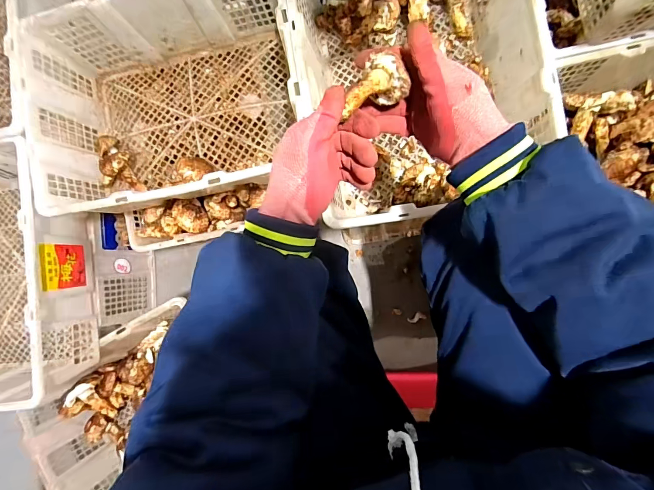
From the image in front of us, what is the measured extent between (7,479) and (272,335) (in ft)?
3.942

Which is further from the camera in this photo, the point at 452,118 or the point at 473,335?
the point at 473,335

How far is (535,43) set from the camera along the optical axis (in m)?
0.494

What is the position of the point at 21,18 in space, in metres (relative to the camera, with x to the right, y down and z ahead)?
(-0.538, -0.400, 0.612)

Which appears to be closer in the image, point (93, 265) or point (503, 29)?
point (503, 29)

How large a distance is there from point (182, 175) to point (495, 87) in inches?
23.08

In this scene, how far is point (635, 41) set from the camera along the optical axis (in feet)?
2.068

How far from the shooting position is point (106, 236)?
0.782m

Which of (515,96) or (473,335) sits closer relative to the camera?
(473,335)

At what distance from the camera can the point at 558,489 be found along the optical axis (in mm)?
183

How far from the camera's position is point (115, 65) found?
730mm

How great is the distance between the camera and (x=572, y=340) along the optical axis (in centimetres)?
26.2

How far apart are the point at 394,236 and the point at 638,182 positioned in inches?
19.38

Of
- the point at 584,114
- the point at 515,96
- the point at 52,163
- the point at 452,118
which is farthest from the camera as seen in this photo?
the point at 584,114

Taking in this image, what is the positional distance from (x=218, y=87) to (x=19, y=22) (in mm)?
334

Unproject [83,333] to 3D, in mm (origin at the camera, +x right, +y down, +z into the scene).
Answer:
(-496, 180, 707)

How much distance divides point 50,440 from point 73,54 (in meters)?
0.834

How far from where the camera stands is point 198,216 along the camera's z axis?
73.8 cm

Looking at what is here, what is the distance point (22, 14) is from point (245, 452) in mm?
821

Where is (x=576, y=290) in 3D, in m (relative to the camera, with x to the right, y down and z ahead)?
(0.180, 0.033, 0.251)

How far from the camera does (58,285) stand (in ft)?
2.137

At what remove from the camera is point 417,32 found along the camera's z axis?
0.950ft

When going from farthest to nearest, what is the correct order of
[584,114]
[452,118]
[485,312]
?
[584,114] → [485,312] → [452,118]
